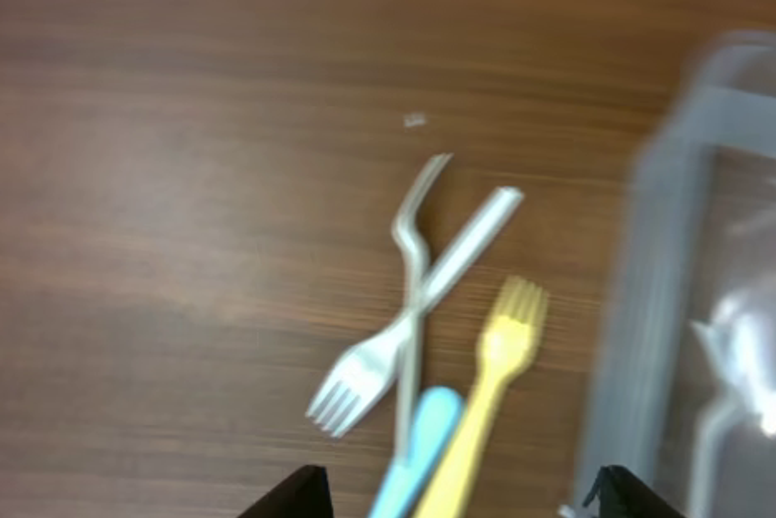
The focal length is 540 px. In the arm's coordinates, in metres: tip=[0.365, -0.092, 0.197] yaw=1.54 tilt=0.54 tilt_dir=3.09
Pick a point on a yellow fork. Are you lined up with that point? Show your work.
Yellow fork: pixel (509, 337)
Going straight down, the gripper lands at: (460, 392)
Offset right in the image ≈ 0.026 m
Offset up in the image ≈ 0.030 m
Image right, in the arm's axes = (cos(yaw), sin(yaw)) = (cos(1.54), sin(1.54)) = (0.031, 1.000)
Image up, in the arm's axes = (-sin(yaw), cos(yaw)) = (-1.000, 0.031)
Move = offset right * image right + offset up * image up = 0.026 * (0.031, 1.000) + 0.030 * (-1.000, 0.031) = (-0.029, 0.027) m
New position = tip + move = (0.365, -0.092) + (-0.029, 0.027) = (0.336, -0.065) m
Distance to move = sqrt((-0.029)^2 + 0.027^2) = 0.040 m
Lined up (within 0.02 m)? 0.040 >= 0.02, so no
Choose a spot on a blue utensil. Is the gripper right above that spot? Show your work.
Blue utensil: pixel (428, 434)
Going straight down, the gripper lands at: (460, 392)
Offset right in the image ≈ -0.017 m
Offset up in the image ≈ -0.023 m
Image right, in the arm's axes = (cos(yaw), sin(yaw)) = (cos(1.54), sin(1.54)) = (0.031, 1.000)
Image up, in the arm's axes = (-sin(yaw), cos(yaw)) = (-1.000, 0.031)
Move = offset right * image right + offset up * image up = -0.017 * (0.031, 1.000) + (-0.023) * (-1.000, 0.031) = (0.022, -0.018) m
New position = tip + move = (0.365, -0.092) + (0.022, -0.018) = (0.387, -0.110) m
Distance to move = sqrt(0.022^2 + (-0.018)^2) = 0.028 m
Lined up (within 0.02 m)? 0.028 >= 0.02, so no
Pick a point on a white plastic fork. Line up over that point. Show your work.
White plastic fork: pixel (358, 381)
Going straight down, the gripper lands at: (460, 392)
Offset right in the image ≈ -0.053 m
Offset up in the image ≈ 0.006 m
Image right, in the arm's axes = (cos(yaw), sin(yaw)) = (cos(1.54), sin(1.54)) = (0.031, 1.000)
Image up, in the arm's axes = (-sin(yaw), cos(yaw)) = (-1.000, 0.031)
Move = offset right * image right + offset up * image up = -0.053 * (0.031, 1.000) + 0.006 * (-1.000, 0.031) = (-0.008, -0.053) m
New position = tip + move = (0.365, -0.092) + (-0.008, -0.053) = (0.357, -0.145) m
Distance to move = sqrt((-0.008)^2 + (-0.053)^2) = 0.054 m
Lined up before the move (within 0.02 m)? 0.054 >= 0.02, so no
